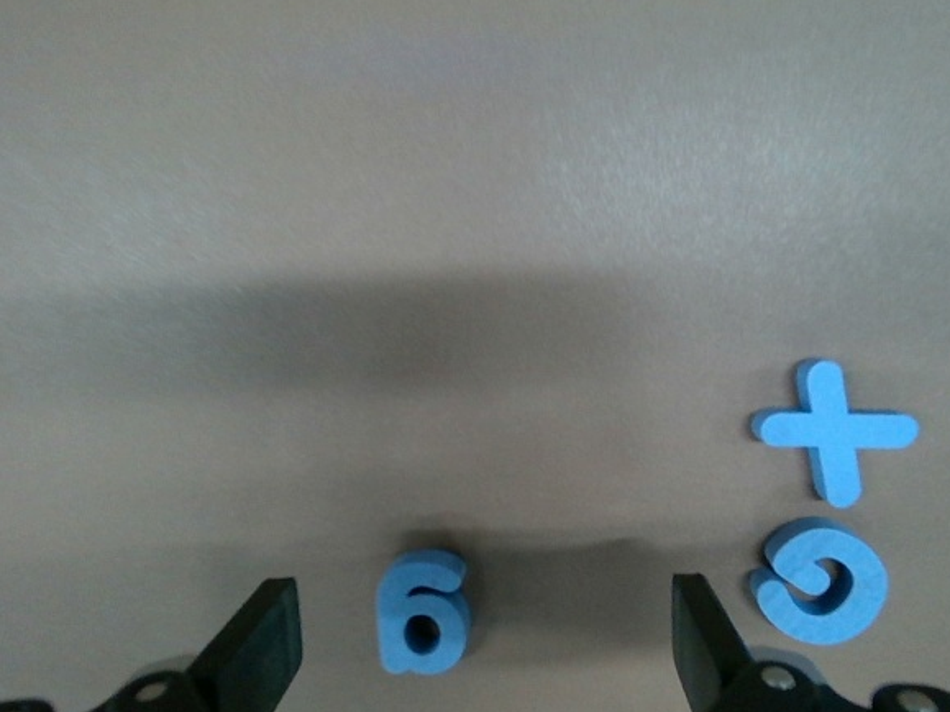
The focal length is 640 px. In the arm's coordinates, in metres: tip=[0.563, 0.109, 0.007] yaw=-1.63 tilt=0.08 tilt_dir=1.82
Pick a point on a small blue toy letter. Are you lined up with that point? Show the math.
Small blue toy letter: pixel (420, 606)
Going straight down, the gripper lands at: (490, 571)
Gap right in the picture ≈ -0.017 m
Gap up in the picture ≈ -0.005 m
Picture right, in the arm's axes = (cos(yaw), sin(yaw)) = (cos(-1.63), sin(-1.63)) = (-0.059, -0.998)
Picture up, in the arm's axes = (-sin(yaw), cos(yaw)) = (0.998, -0.059)
Move = gap right × picture right + gap up × picture up = -0.017 × (-0.059, -0.998) + (-0.005) × (0.998, -0.059) = (-0.004, 0.017) m
Target = tip + move = (0.563, 0.109) + (-0.004, 0.017) = (0.559, 0.126) m
Length of the move = √((-0.004)² + 0.017²) = 0.017 m
Lined up (within 0.02 m)? 0.017 < 0.02, so yes
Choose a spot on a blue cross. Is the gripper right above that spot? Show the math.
Blue cross: pixel (822, 427)
Going straight down, the gripper lands at: (490, 571)
Gap right in the picture ≈ 0.085 m
Gap up in the picture ≈ 0.041 m
Picture right, in the arm's axes = (cos(yaw), sin(yaw)) = (cos(-1.63), sin(-1.63)) = (-0.059, -0.998)
Picture up, in the arm's axes = (-sin(yaw), cos(yaw)) = (0.998, -0.059)
Move = gap right × picture right + gap up × picture up = 0.085 × (-0.059, -0.998) + 0.041 × (0.998, -0.059) = (0.036, -0.087) m
Target = tip + move = (0.563, 0.109) + (0.036, -0.087) = (0.599, 0.022) m
Length of the move = √(0.036² + (-0.087)²) = 0.094 m
Lined up (within 0.02 m)? 0.094 ≥ 0.02, so no
